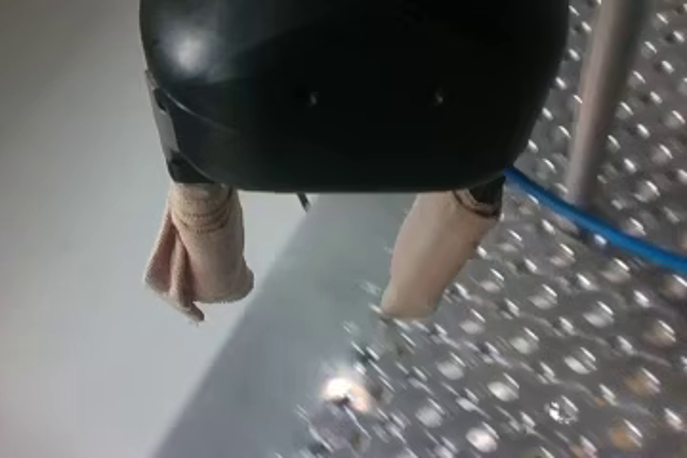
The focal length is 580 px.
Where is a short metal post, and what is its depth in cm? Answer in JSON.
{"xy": [632, 21], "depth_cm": 15.4}
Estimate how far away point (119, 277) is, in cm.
119.6
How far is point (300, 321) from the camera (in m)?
0.249
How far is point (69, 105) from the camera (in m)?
1.551
